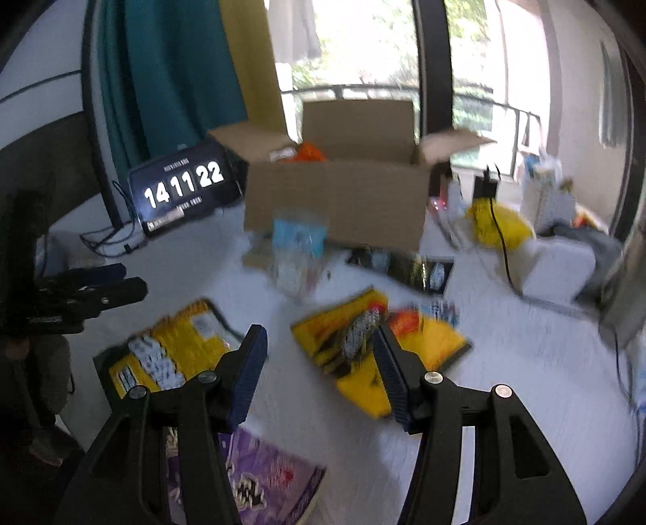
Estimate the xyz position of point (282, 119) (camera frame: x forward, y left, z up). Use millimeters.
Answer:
(500, 85, 335)

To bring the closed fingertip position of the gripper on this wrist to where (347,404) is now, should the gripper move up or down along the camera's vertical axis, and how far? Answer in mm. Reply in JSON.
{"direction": "down", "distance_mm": 82}

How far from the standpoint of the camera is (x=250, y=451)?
15.1cm

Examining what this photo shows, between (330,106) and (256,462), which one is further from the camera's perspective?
(330,106)

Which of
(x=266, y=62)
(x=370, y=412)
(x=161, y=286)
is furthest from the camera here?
(x=266, y=62)

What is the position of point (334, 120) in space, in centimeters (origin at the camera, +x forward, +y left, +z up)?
(50.6, -3.5, 33.4)

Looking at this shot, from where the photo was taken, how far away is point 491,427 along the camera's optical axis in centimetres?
5.1

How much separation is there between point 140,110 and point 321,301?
2.175 feet

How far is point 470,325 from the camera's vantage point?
0.234 meters

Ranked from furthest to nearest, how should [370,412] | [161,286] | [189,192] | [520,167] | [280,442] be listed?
[520,167] > [189,192] > [161,286] > [280,442] > [370,412]

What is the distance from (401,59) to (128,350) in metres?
2.147

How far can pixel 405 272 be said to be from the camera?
286mm

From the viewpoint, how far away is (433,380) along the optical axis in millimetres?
73

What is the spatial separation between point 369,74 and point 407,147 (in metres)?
1.542

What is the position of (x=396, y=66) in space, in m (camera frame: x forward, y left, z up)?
(1.365, -0.579, 1.496)

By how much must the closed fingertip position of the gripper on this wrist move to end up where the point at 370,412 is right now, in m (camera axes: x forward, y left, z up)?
(0.011, -0.033, -0.060)

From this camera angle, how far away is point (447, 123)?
431 mm

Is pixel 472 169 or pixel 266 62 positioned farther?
pixel 472 169

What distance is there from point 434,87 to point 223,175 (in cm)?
52.1

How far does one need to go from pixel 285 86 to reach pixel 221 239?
1.851 m

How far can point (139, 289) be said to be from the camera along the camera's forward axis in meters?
0.152

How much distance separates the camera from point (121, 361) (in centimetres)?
17.7

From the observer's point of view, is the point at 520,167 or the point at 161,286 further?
the point at 520,167

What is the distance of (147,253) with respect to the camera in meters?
0.411

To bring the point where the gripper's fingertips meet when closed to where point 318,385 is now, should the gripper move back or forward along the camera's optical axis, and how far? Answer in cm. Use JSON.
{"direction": "forward", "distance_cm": 7.6}

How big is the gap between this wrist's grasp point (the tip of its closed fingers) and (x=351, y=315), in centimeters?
11.2

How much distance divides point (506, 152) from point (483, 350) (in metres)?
2.211
